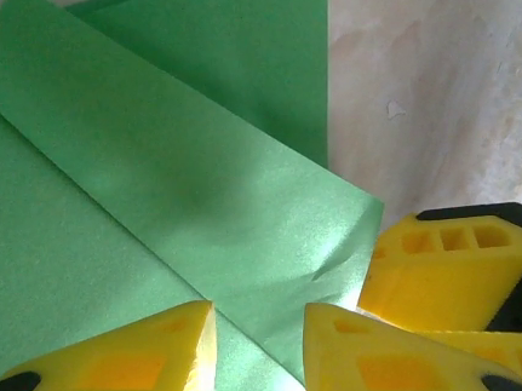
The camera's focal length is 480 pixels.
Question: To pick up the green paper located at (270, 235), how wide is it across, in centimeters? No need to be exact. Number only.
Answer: 3

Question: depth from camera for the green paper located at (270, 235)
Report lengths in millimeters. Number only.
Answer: 118

